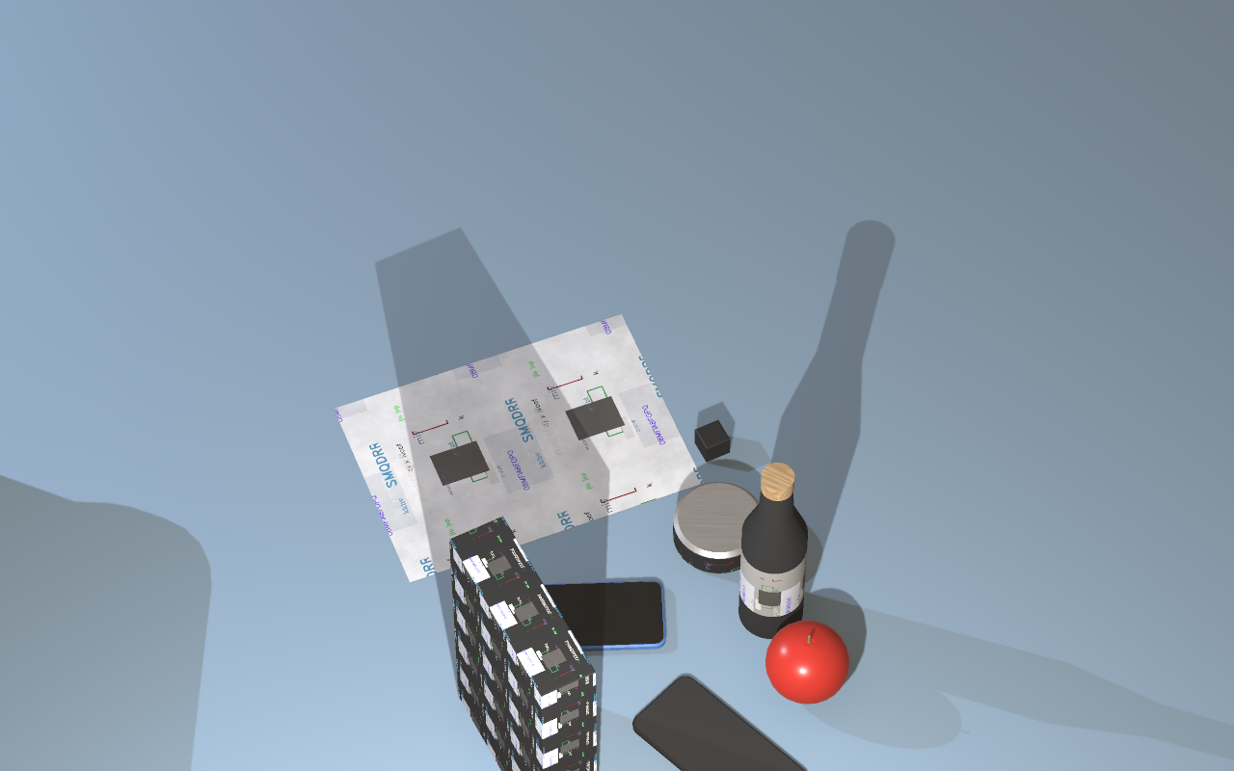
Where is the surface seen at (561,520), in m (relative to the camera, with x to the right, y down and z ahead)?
(-0.052, 0.128, 4.268)

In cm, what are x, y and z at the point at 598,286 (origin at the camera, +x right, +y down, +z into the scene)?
(-1.8, -9.6, 441.9)

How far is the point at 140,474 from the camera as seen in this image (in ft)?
14.10

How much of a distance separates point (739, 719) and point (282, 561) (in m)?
0.46

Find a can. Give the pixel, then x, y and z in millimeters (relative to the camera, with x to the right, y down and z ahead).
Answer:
[711,525], at (89, 131, 4224)

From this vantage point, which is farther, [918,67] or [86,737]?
[918,67]

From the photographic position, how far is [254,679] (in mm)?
4172

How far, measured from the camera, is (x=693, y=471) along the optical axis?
169.23 inches

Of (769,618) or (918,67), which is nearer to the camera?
(769,618)

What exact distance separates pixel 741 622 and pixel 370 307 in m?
0.50

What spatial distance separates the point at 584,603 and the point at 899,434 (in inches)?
14.07

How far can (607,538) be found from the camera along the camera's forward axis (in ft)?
13.97

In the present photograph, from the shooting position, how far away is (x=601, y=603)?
4.21 meters

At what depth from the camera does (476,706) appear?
4.11m

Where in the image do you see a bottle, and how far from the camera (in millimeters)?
[773, 557], 4079 millimeters

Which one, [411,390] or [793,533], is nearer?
[793,533]

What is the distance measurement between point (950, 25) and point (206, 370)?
847mm

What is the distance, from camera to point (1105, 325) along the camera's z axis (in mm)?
4393

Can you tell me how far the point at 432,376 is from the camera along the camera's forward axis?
4360 mm
